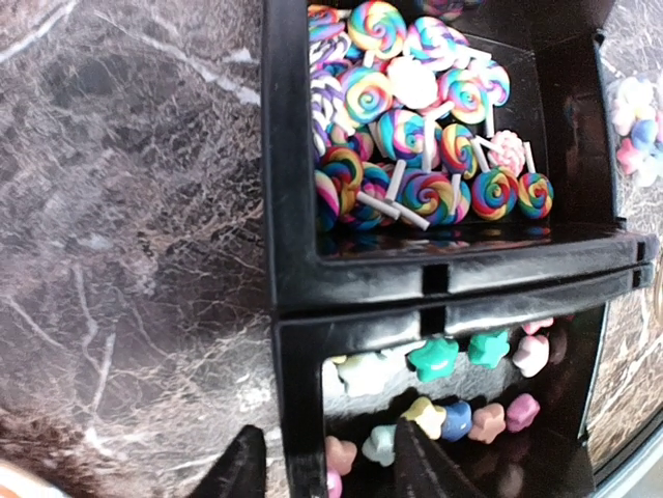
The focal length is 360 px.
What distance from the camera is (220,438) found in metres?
0.15

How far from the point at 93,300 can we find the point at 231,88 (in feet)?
0.35

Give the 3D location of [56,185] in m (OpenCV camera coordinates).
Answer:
(-0.116, -0.028, 0.123)

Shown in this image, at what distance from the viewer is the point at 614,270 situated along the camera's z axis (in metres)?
0.09

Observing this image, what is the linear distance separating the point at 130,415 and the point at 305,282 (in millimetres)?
134

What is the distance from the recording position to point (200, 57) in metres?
0.13

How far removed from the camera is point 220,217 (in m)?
0.14

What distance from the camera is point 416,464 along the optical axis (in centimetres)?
7.7

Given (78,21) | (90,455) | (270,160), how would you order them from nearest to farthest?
(270,160) → (78,21) → (90,455)

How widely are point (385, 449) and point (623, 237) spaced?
134mm

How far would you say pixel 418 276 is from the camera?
7.3 cm

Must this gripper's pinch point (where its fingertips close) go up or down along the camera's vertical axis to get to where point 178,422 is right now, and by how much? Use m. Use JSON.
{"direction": "down", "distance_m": 0.027}

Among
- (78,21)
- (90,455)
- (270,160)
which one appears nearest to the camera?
(270,160)

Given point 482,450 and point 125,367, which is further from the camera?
point 482,450

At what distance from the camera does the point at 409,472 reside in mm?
81

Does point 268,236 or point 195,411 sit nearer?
point 268,236

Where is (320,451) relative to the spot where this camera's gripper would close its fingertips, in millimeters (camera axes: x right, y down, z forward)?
(-3, -6, -17)

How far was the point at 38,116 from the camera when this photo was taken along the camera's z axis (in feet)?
0.38

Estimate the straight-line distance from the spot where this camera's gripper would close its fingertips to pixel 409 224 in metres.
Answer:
0.08

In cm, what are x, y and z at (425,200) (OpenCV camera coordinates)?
(4.0, -1.9, 13.3)

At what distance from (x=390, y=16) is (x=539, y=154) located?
0.11 metres

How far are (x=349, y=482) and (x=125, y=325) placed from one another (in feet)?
0.43

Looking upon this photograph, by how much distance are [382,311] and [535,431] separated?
17.2cm

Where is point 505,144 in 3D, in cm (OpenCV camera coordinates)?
(8.9, -5.1, 15.3)

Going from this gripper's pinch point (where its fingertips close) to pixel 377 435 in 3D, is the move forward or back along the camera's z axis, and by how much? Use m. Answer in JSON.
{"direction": "forward", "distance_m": 0.058}

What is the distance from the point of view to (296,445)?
0.242ft
